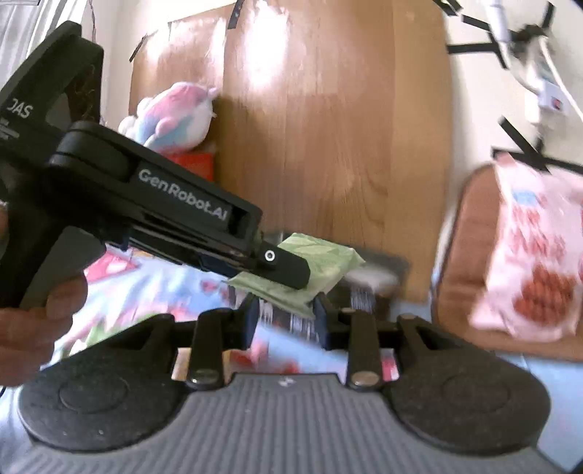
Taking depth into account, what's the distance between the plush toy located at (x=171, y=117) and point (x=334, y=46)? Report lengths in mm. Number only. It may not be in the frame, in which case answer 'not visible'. 288
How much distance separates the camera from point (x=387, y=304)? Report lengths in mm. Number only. 242
